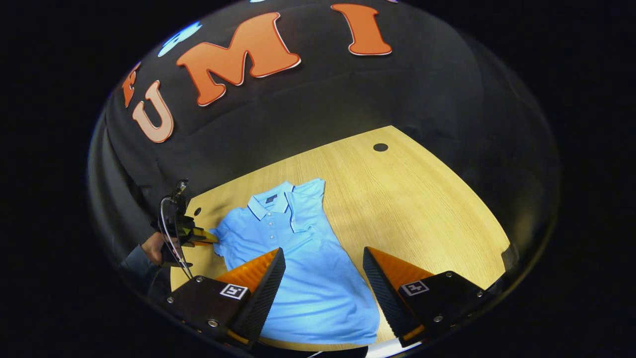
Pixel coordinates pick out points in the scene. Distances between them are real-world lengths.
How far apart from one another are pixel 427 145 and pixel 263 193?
705 millimetres

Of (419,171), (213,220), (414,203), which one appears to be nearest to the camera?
(414,203)

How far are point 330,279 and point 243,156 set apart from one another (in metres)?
0.551

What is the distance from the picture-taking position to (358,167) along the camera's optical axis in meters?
0.457

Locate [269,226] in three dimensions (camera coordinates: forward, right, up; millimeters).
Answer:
(384, -128, -126)

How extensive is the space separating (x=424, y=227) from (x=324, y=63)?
54.2 cm

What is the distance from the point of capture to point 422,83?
38.6 cm

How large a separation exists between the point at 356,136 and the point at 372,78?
27.1cm

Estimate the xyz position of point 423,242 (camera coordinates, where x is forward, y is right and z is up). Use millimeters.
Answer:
(237, 200, -129)

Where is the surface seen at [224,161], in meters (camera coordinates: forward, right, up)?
(0.559, -0.384, 0.102)

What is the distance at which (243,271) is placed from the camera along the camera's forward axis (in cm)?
9.2

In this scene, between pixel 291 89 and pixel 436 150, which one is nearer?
pixel 291 89

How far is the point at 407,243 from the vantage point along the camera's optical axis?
0.250 meters

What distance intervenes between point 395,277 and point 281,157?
59.6cm

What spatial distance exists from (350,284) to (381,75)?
64.5cm

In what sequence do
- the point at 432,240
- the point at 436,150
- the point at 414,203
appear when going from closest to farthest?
1. the point at 432,240
2. the point at 414,203
3. the point at 436,150

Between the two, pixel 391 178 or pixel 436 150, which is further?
pixel 436 150

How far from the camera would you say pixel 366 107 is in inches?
19.06

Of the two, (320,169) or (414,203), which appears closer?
(414,203)

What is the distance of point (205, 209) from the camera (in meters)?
0.545

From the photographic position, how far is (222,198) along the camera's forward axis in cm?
56.2

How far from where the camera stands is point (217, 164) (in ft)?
1.839

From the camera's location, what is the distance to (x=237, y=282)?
0.247 feet
